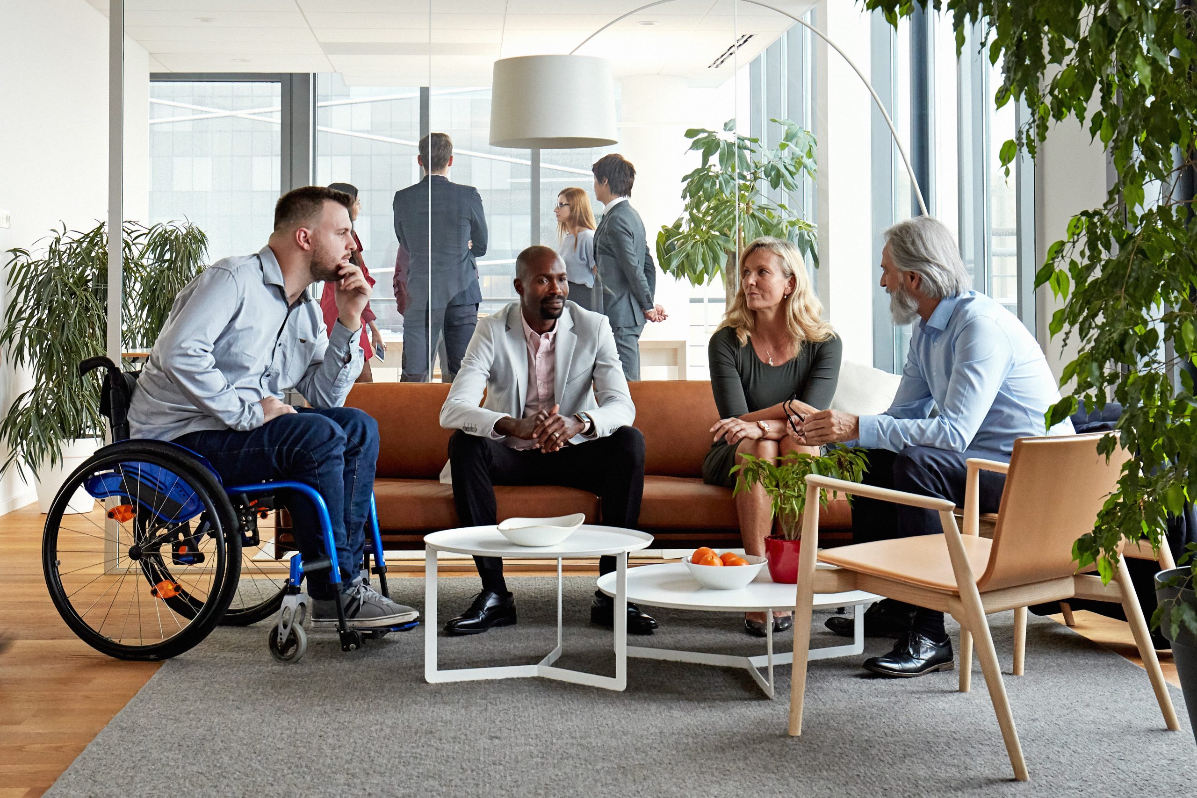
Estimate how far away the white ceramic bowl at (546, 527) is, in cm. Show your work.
Endpoints: (497, 528), (584, 521)
Real size: about 21.7 cm
Size in pixels = sqrt((584 - 497)^2 + (528 - 521)^2) = 87 px
Focal length: about 1040 px
Depth = focal length * real size / size in pixels = 1040 * 21.7 / 87 = 259.4 cm
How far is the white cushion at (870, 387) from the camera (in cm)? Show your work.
Endpoints: (837, 382), (893, 398)
Real size: about 21.2 cm
Size in pixels = sqrt((893 - 837)^2 + (398 - 382)^2) = 58 px
Depth = focal length * real size / size in pixels = 1040 * 21.2 / 58 = 380.1 cm
